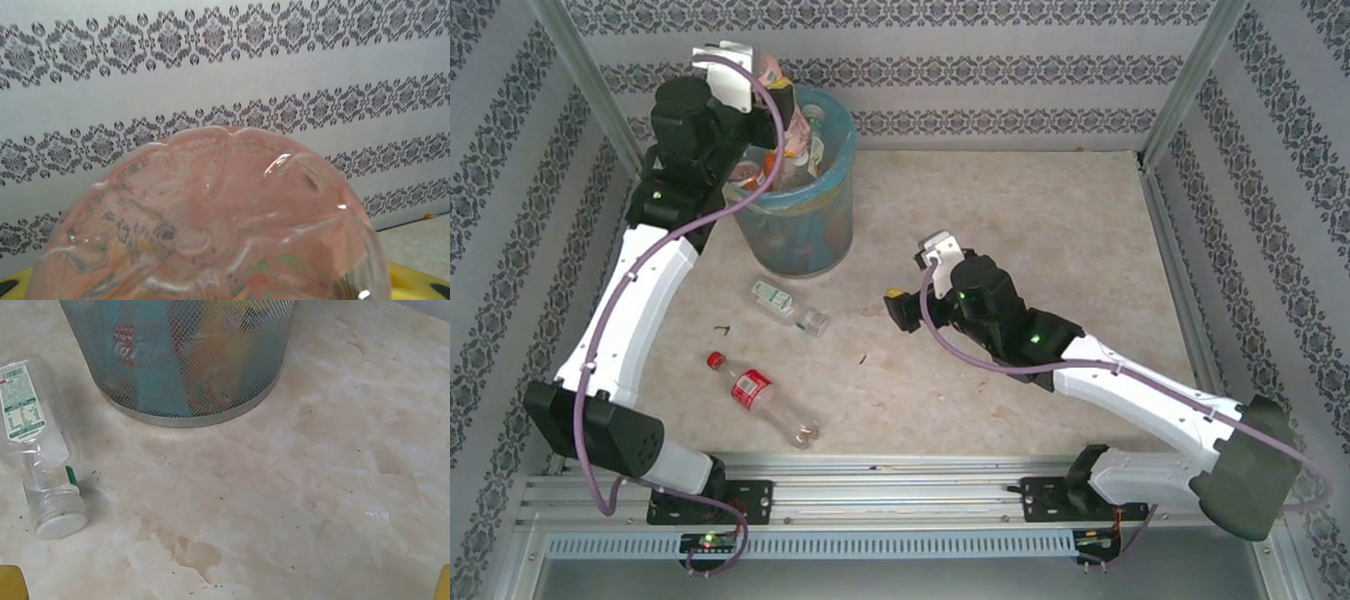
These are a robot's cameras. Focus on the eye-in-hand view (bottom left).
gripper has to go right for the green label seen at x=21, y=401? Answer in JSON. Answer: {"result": false}
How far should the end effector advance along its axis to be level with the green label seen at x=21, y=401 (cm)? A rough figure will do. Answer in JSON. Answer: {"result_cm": 25}
